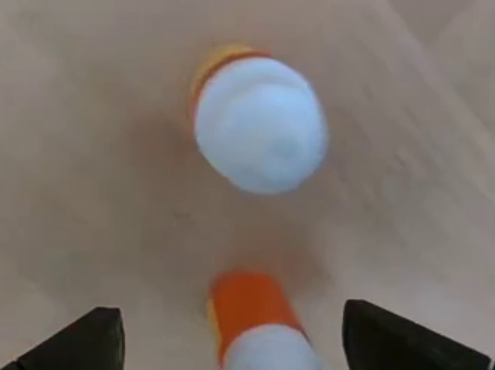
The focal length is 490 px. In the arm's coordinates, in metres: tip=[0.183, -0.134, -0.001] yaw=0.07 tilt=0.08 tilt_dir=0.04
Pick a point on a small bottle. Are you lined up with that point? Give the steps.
Small bottle: pixel (271, 367)
Spot straight below the gripper: (236, 318)
Offset right in the image ≈ 0.003 m
Offset up in the image ≈ 0.002 m
Image right, in the arm's axes = (cos(yaw), sin(yaw)) = (cos(0.07), sin(0.07)) = (0.998, 0.070)
Image up, in the arm's axes = (-sin(yaw), cos(yaw)) = (-0.070, 0.998)
Move = offset right * image right + offset up * image up = 0.003 * (0.998, 0.070) + 0.002 * (-0.070, 0.998) = (0.003, 0.002) m
Goal = tip + move = (0.183, -0.134) + (0.003, 0.002) = (0.186, -0.132) m
Distance to move = sqrt(0.003^2 + 0.002^2) = 0.004 m
Lined up (within 0.02 m)? 0.004 < 0.02, so yes
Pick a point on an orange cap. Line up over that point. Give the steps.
Orange cap: pixel (249, 303)
Spot straight below the gripper: (236, 318)
Offset right in the image ≈ 0.002 m
Offset up in the image ≈ 0.004 m
Image right, in the arm's axes = (cos(yaw), sin(yaw)) = (cos(0.07), sin(0.07)) = (0.998, 0.070)
Image up, in the arm's axes = (-sin(yaw), cos(yaw)) = (-0.070, 0.998)
Move = offset right * image right + offset up * image up = 0.002 * (0.998, 0.070) + 0.004 * (-0.070, 0.998) = (0.002, 0.004) m
Goal = tip + move = (0.183, -0.134) + (0.002, 0.004) = (0.185, -0.130) m
Distance to move = sqrt(0.002^2 + 0.004^2) = 0.004 m
Lined up before moving (within 0.02 m)? 0.004 < 0.02, so yes
